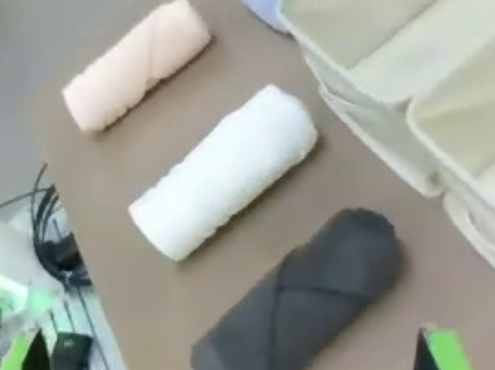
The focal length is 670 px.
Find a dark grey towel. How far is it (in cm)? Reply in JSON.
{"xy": [330, 279], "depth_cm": 53.6}
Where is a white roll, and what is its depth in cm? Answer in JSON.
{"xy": [264, 138], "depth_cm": 66.8}
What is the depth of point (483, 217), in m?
0.452
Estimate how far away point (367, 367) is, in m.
0.549
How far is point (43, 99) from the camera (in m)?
1.070
